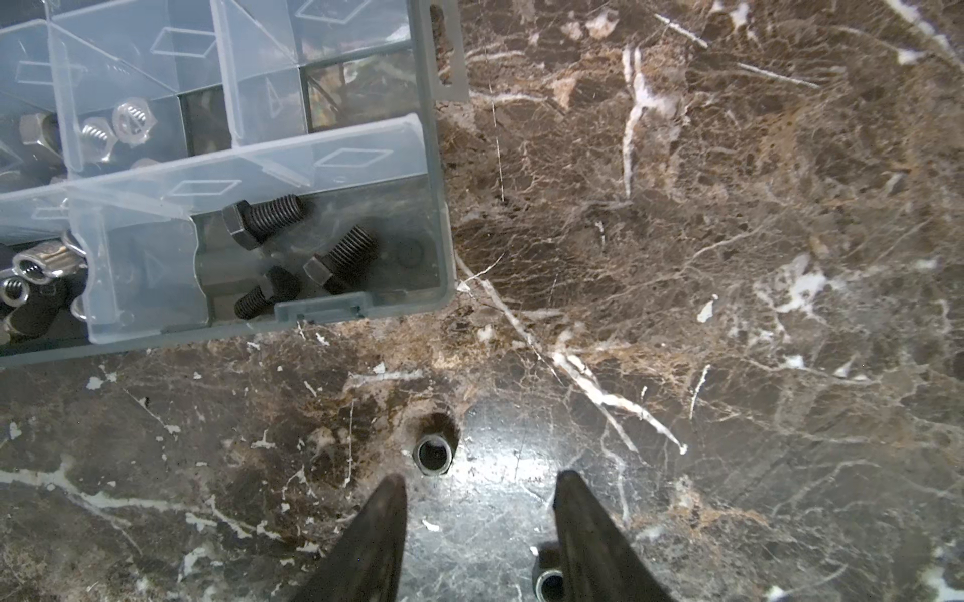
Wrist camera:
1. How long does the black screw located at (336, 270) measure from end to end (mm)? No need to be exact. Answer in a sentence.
It comes to about 35 mm.
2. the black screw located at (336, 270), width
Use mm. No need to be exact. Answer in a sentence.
I'd put it at 22 mm.
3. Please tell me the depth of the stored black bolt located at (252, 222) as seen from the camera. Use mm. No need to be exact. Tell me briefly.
Depth: 172 mm.
